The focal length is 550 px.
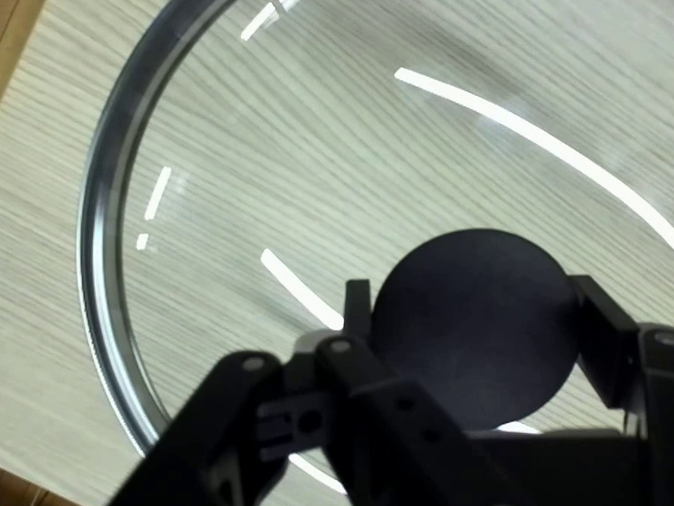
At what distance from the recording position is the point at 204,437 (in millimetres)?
94

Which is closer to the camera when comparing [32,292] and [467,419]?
[467,419]

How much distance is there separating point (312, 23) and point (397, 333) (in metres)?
0.200

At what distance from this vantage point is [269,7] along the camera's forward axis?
286mm

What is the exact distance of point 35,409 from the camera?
0.359 meters

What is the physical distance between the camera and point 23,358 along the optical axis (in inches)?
13.75

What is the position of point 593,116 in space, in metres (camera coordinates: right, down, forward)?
(0.140, -0.075, 0.295)

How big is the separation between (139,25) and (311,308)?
179 millimetres

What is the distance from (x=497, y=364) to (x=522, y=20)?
211mm

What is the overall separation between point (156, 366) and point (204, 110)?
15.8cm

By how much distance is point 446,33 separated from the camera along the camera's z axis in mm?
287

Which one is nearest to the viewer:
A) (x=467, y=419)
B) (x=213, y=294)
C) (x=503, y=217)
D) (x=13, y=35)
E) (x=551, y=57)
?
(x=467, y=419)

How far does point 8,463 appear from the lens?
372 millimetres

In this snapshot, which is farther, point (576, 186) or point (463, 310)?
point (576, 186)

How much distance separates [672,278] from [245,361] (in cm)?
29.7

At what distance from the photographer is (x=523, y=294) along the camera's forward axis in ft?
0.481

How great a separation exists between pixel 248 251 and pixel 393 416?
0.803 feet

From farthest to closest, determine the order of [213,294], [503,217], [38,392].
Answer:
[38,392] → [213,294] → [503,217]

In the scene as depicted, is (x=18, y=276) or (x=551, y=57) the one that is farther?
(x=18, y=276)

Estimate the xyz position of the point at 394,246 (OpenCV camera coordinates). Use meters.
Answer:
(0.034, -0.004, 0.320)

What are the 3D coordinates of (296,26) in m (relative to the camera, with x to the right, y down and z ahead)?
(-0.021, -0.118, 0.289)

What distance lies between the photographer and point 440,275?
0.148 meters

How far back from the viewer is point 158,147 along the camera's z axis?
12.18 inches
